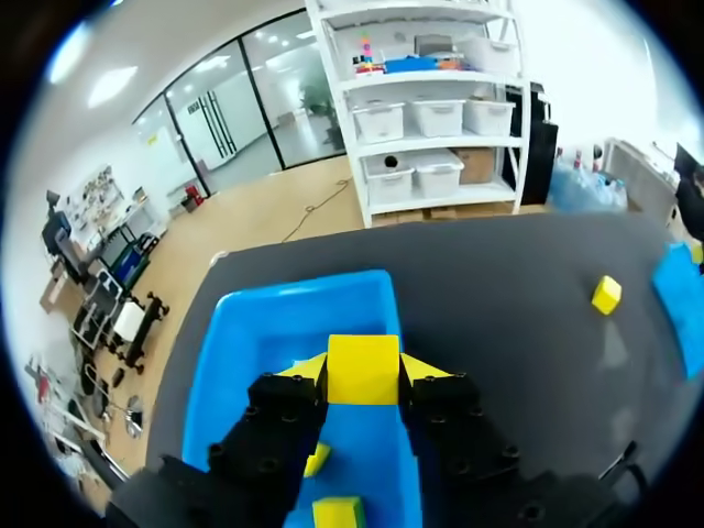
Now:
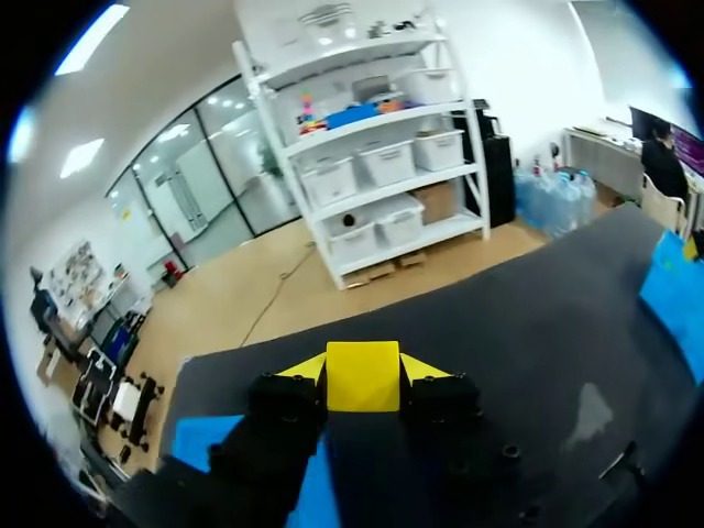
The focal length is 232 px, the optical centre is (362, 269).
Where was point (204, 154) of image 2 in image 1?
[243, 85]
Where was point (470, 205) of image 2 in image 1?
[506, 177]
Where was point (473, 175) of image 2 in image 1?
[516, 150]
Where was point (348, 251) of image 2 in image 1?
[383, 192]
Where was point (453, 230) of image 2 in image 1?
[486, 196]
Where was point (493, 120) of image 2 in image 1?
[545, 105]
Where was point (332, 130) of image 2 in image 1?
[390, 74]
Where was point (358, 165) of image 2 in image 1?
[408, 112]
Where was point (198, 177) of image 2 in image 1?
[234, 106]
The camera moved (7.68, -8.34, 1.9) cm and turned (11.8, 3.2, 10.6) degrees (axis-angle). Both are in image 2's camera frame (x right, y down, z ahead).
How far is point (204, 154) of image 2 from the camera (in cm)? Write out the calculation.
Match in image 1: (243, 85)
Lens distortion: too large to triangulate
Depth by eye ≈ 239.5 cm
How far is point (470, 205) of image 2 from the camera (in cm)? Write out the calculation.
Match in image 1: (506, 177)
Lens distortion: too large to triangulate
Depth by eye ≈ 167.7 cm
